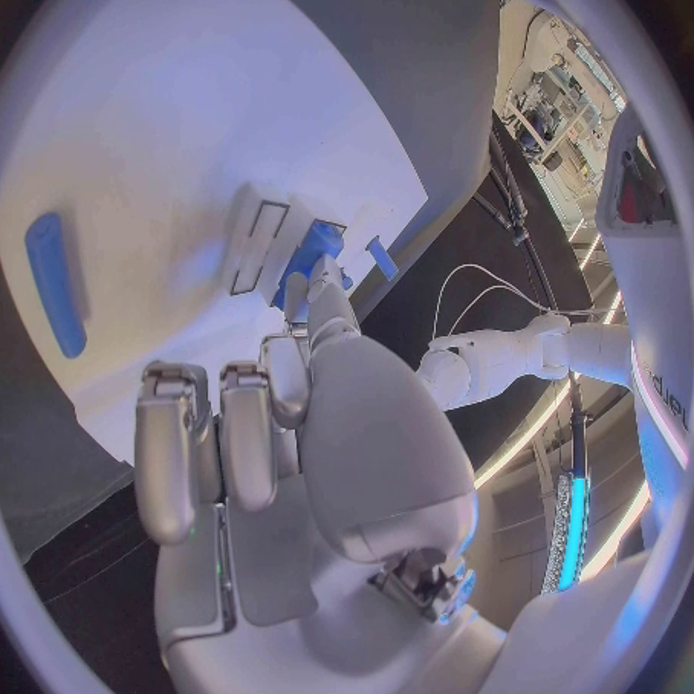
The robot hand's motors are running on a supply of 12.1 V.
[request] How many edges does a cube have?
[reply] 12 edges
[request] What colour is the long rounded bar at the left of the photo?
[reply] Blue
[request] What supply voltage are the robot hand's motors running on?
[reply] 12.1 V
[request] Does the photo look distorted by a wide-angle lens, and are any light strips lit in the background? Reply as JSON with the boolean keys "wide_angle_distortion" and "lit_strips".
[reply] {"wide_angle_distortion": true, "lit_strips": true}
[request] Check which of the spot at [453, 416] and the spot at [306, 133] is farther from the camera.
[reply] the spot at [453, 416]
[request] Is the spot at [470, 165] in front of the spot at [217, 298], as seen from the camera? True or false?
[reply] false
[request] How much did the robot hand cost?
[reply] Can't tell from the photo
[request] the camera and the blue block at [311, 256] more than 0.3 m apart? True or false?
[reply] false
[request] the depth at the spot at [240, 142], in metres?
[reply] ~0.062 m
